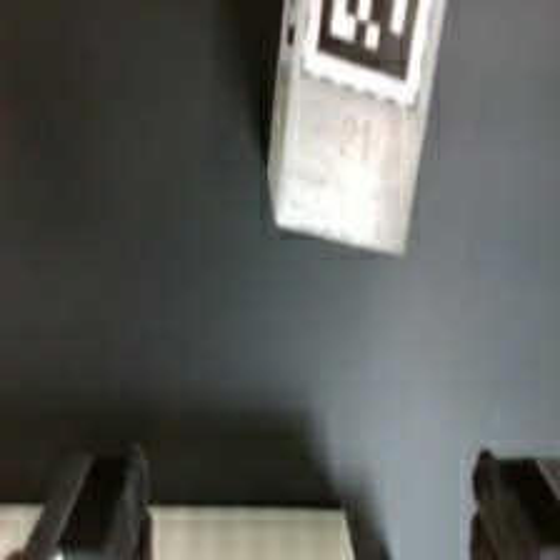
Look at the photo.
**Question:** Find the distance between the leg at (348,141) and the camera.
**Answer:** 8.5 centimetres

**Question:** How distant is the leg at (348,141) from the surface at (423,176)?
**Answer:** 4.6 centimetres

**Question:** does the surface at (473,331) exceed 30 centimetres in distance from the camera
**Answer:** no

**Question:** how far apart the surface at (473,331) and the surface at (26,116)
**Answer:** 13.9 centimetres

